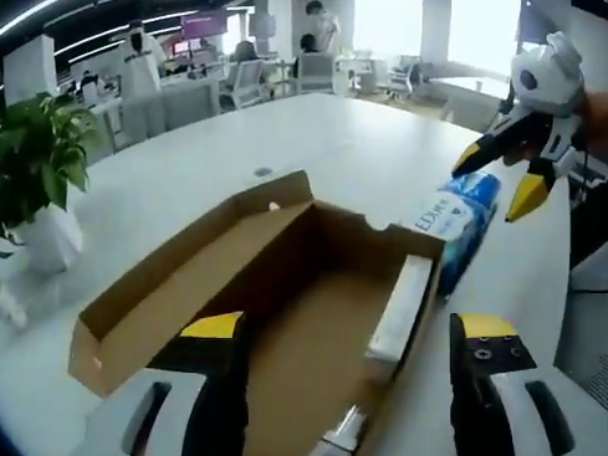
Relative to the camera, the large white table near (306, 152) sits at a depth of 62 cm.
The distance between the lens and the brown cardboard shoe box near (244, 288) is 23 cm.
The spot at (173, 247) is at a depth of 32 cm.
The depth at the blue wipes pack near (460, 221) is 28 cm.
From the lens, the spot at (434, 267) is about 24 cm away.
From where the picture was taken, the spot at (471, 24) is about 272 cm away.
The camera is separated from the spot at (359, 162) by 56 cm.
The estimated depth of the spot at (173, 92) from the camera is 89 cm.
